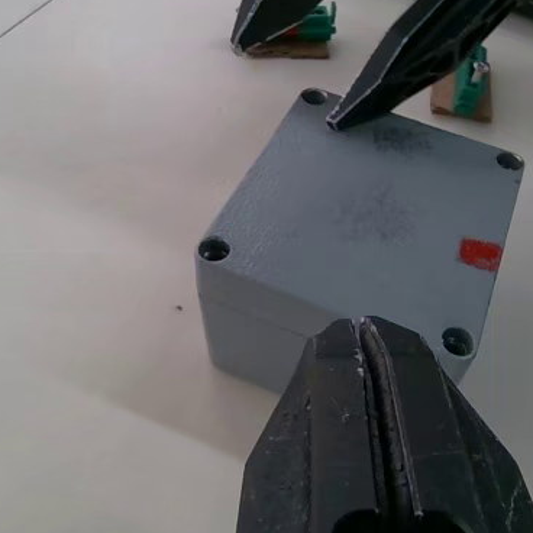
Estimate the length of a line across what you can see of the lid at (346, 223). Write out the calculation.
Physical size ~ 6.8 cm
Edges: (238, 189), (496, 272)
Size in the image = sqrt((496 - 238)**2 + (272 - 189)**2) = 271 px
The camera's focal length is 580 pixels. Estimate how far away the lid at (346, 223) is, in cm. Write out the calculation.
Depth = focal length * physical size / size in the image = 580 * 6.8 / 271 = 14.6 cm
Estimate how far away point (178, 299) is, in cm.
19.5
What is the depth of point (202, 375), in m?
0.180
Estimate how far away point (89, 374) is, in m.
0.177
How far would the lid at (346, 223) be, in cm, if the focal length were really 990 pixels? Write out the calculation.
Depth = focal length * physical size / size in the image = 990 * 6.8 / 271 = 24.8 cm
